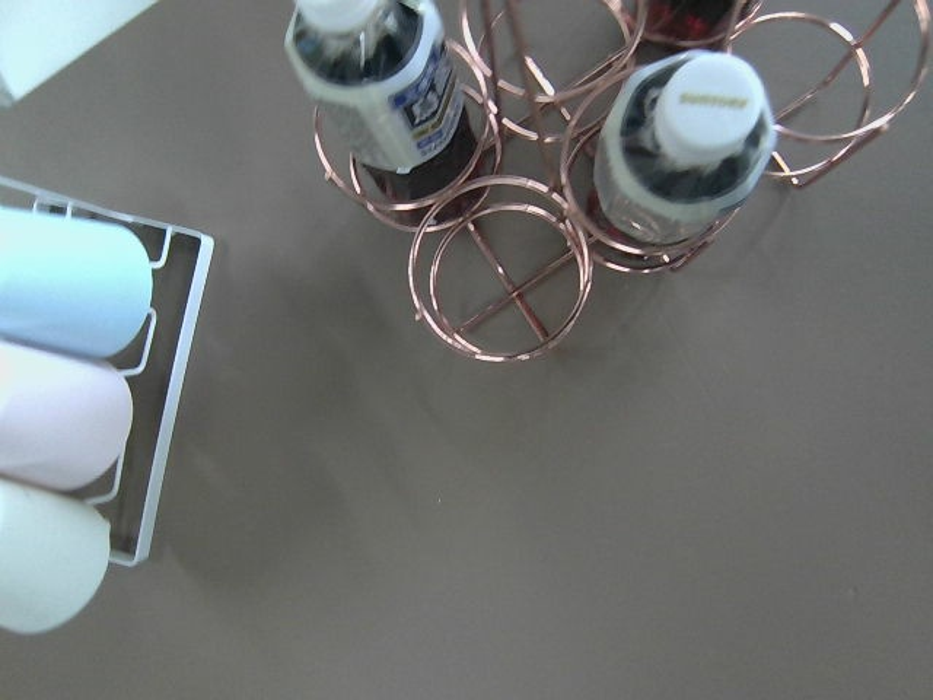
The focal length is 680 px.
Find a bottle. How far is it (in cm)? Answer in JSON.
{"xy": [688, 131], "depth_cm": 25.7}
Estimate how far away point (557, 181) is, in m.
0.41
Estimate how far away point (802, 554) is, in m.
0.40
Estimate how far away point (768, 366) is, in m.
0.40
